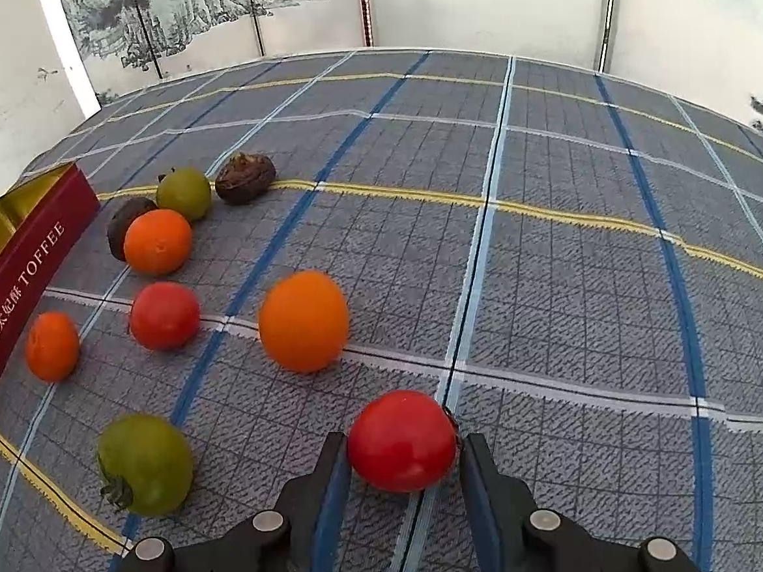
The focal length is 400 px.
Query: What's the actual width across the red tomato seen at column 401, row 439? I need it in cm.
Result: I'd say 3.0 cm.
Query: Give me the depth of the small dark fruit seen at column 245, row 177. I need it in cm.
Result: 21.5 cm or so.
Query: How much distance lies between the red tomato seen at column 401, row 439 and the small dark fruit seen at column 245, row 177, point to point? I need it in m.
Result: About 0.192 m.
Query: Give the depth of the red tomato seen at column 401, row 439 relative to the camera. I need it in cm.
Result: I'd estimate 10.6 cm.
